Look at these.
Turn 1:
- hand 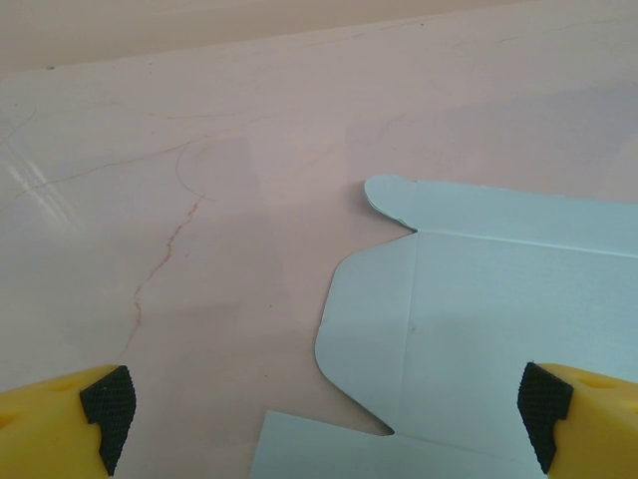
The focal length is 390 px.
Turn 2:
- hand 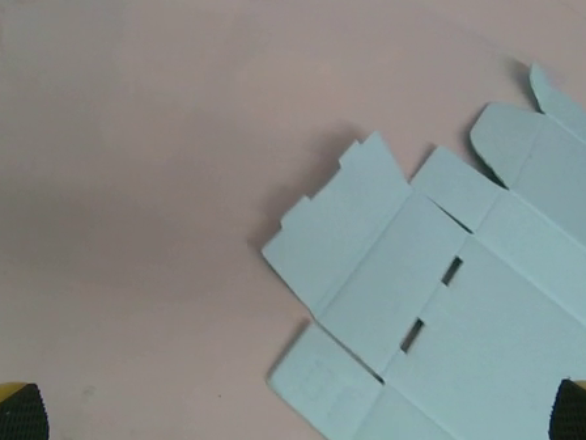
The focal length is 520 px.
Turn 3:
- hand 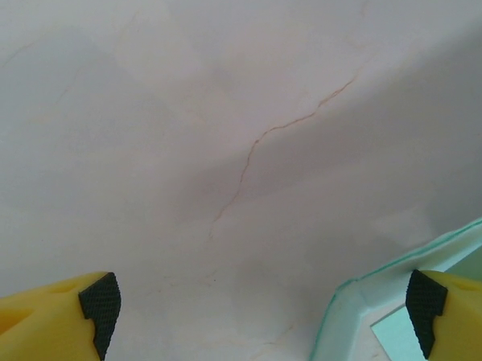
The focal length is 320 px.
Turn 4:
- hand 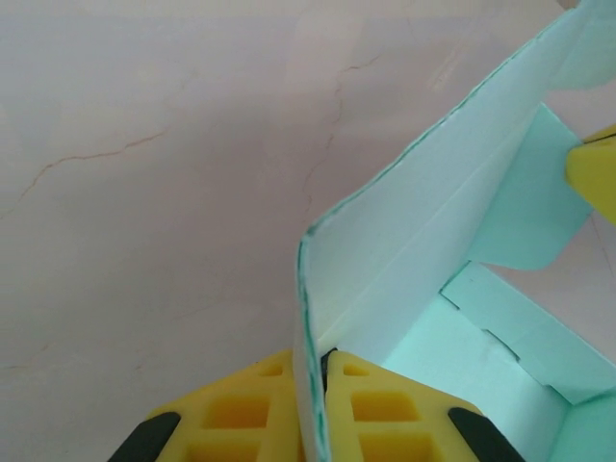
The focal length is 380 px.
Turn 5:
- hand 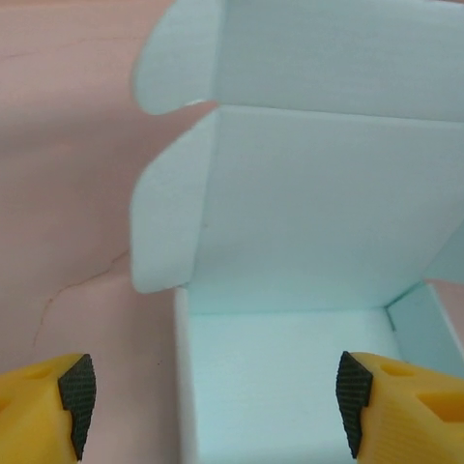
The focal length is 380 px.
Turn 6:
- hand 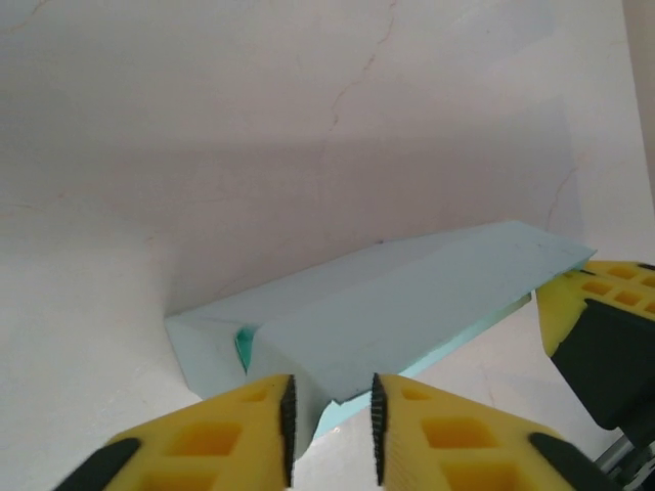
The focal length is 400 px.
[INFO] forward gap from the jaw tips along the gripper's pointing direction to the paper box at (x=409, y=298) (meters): 0.047
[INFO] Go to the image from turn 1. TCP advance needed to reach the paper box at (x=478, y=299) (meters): 0.081
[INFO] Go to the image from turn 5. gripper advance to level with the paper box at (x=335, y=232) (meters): 0.103
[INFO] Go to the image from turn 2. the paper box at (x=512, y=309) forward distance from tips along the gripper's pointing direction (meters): 0.172
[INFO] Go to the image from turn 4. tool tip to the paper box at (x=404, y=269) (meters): 0.052
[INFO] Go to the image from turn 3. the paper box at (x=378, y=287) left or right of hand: right
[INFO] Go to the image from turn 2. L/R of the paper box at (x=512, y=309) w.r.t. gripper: right
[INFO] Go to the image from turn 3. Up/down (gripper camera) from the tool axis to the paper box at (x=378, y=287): down
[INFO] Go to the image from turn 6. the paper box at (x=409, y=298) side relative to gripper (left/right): right
